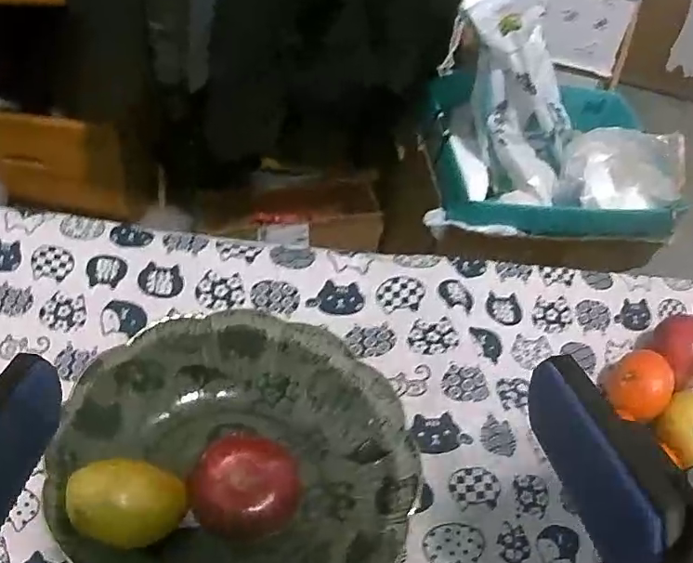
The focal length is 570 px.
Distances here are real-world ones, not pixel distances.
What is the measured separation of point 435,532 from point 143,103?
59.7 cm

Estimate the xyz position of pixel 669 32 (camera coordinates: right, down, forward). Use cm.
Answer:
(111.6, -78.1, 156.6)

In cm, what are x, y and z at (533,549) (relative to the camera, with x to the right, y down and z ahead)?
(13.9, 20.0, 37.2)

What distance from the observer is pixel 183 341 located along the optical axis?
1.470ft

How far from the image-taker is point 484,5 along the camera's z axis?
0.557 m

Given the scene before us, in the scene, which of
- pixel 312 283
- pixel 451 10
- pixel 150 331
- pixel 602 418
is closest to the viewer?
pixel 602 418

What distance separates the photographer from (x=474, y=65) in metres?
0.780

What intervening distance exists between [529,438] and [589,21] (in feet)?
2.208

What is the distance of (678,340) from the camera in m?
0.451

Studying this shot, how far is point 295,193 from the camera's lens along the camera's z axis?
0.918 m

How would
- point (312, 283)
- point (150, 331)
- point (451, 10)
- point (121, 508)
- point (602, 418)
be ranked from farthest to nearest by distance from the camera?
point (451, 10), point (312, 283), point (150, 331), point (121, 508), point (602, 418)

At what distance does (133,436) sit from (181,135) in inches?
24.11

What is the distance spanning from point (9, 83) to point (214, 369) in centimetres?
75.8

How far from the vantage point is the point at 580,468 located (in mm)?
92

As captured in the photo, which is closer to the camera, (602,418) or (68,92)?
(602,418)

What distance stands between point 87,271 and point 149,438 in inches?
6.34

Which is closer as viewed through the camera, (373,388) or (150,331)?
(373,388)

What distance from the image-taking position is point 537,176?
27.32 inches

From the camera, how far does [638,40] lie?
1.603 metres

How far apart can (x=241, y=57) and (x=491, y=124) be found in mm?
318

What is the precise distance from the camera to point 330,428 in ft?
1.373

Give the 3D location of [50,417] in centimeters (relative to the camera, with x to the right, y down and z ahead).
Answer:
(-5.7, 2.9, 10.0)

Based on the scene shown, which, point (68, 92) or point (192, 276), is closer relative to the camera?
point (192, 276)
